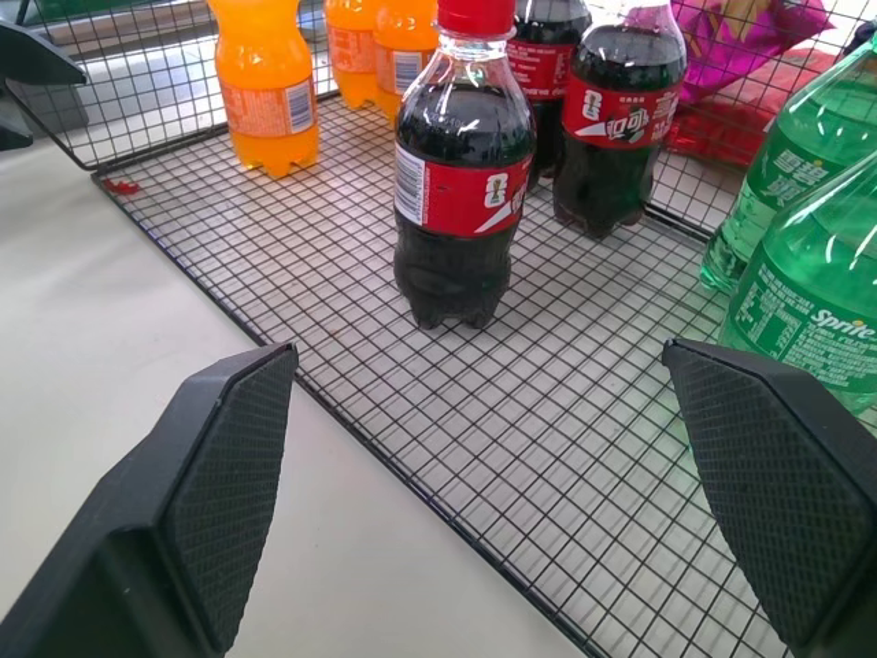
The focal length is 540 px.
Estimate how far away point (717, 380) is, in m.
0.085
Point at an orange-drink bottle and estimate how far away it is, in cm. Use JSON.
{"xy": [263, 55], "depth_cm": 33.1}
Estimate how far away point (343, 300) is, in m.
0.304
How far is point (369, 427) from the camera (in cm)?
24.6
